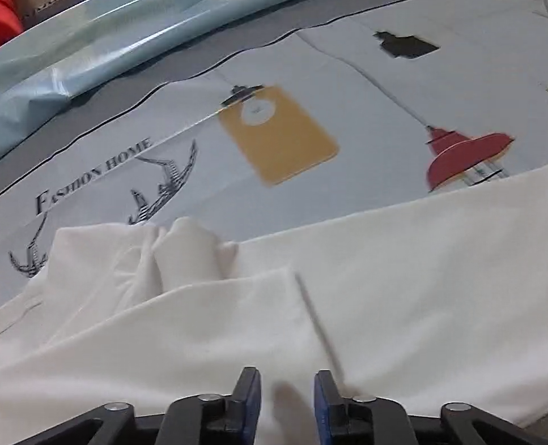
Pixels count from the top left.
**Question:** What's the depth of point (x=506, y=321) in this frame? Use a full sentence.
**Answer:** The camera sees point (x=506, y=321) at a depth of 193 millimeters.

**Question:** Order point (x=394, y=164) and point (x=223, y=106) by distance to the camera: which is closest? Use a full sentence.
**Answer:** When point (x=394, y=164) and point (x=223, y=106) are compared by distance to the camera, the closer is point (x=394, y=164).

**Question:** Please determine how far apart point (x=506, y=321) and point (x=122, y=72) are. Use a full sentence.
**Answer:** Going straight from point (x=506, y=321) to point (x=122, y=72) covers 467 millimeters.

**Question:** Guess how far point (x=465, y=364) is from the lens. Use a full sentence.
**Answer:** Judging by eye, point (x=465, y=364) is 185 millimeters from the camera.

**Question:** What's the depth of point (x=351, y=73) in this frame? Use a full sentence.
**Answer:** The range from the camera to point (x=351, y=73) is 359 millimeters.

